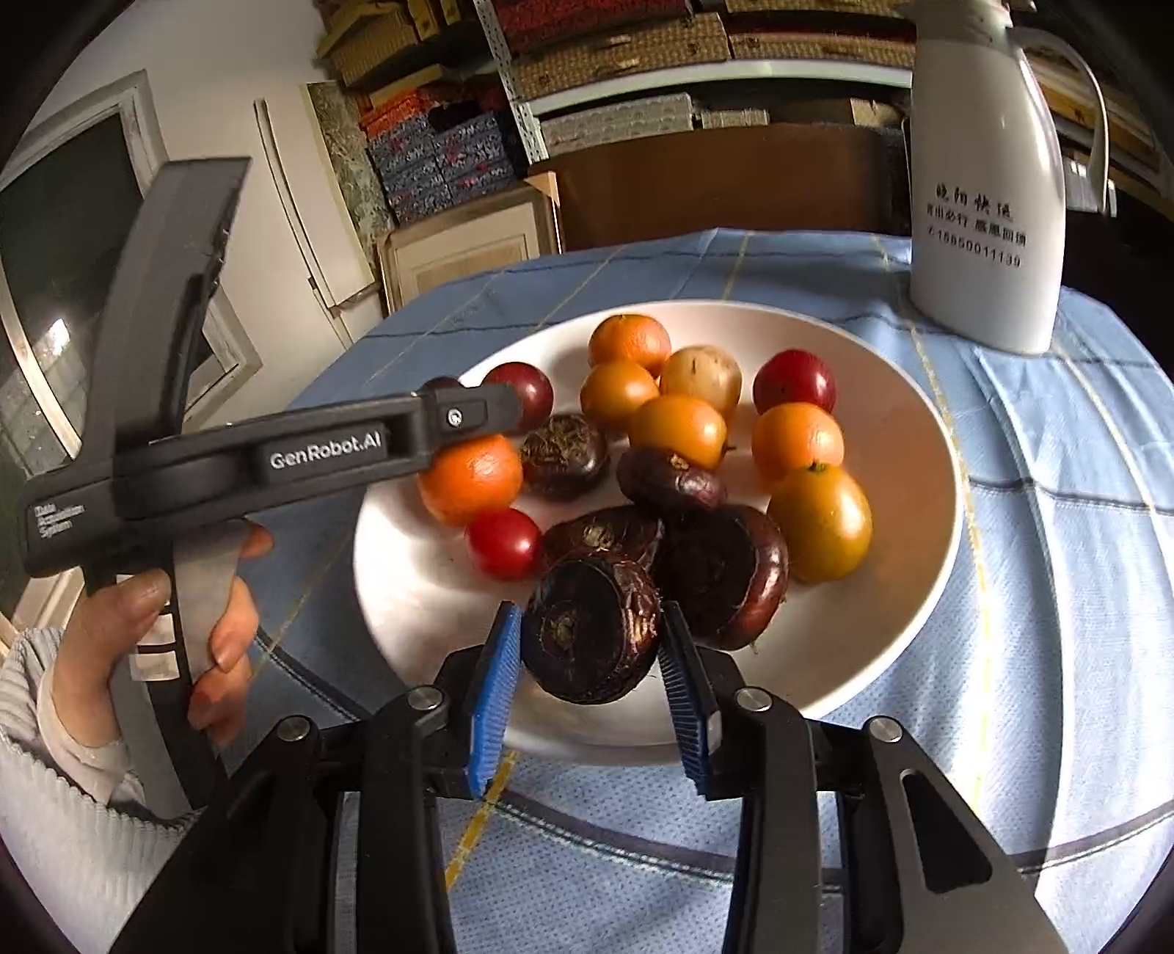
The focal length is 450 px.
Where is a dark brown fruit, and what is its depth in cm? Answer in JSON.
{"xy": [588, 624], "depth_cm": 10.9}
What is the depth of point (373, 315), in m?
1.32
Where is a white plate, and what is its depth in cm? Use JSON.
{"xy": [833, 637], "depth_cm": 11.5}
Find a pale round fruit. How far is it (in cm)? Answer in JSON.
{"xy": [703, 372], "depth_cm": 19.7}
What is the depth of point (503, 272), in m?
0.55
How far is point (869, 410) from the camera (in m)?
0.18
